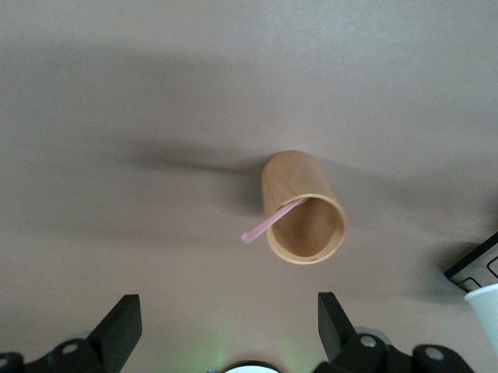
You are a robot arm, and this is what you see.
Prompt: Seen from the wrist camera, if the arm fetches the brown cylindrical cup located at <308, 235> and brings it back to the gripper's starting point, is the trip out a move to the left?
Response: no

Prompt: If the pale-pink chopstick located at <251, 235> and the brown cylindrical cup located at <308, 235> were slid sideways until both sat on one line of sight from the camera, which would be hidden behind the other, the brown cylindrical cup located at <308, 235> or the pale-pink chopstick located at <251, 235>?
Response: the brown cylindrical cup

